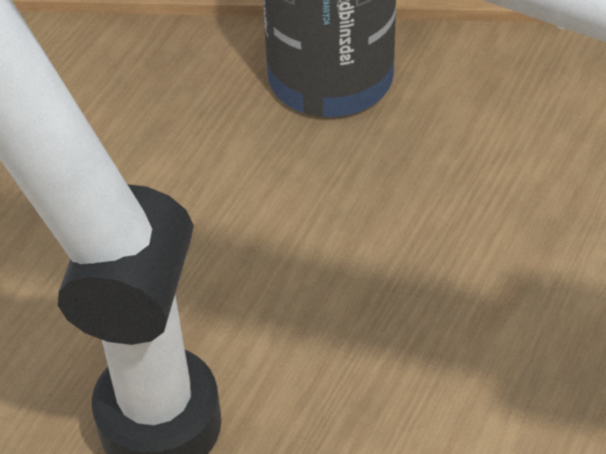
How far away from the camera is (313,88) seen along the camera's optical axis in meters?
0.88

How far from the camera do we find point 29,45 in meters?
0.54

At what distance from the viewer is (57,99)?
1.839 ft

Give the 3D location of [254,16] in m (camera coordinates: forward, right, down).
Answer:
(0.976, -0.035, -0.152)

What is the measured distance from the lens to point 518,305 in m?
0.81

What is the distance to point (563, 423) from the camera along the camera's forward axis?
0.75 metres

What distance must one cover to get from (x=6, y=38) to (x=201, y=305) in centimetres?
31.1

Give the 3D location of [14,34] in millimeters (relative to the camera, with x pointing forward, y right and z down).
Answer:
(534, -114, -76)

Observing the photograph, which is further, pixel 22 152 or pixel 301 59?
pixel 301 59

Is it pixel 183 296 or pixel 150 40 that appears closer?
pixel 183 296

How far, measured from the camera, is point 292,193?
0.87 m

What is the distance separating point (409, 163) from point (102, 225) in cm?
32.5

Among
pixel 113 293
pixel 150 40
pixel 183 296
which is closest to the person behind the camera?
pixel 113 293

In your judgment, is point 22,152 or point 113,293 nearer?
point 22,152

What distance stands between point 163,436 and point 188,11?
37.4 centimetres

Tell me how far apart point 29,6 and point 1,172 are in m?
0.16

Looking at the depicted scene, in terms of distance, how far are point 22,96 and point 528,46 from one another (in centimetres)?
49.1

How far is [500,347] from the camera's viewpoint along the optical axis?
0.79 m

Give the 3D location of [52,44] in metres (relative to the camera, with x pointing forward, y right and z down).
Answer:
(0.963, -0.178, -0.130)

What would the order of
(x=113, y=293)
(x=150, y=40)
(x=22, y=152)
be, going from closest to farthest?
(x=22, y=152) < (x=113, y=293) < (x=150, y=40)

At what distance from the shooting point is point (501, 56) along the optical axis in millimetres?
943

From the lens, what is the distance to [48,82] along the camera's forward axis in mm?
554

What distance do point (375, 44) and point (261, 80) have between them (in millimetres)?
102
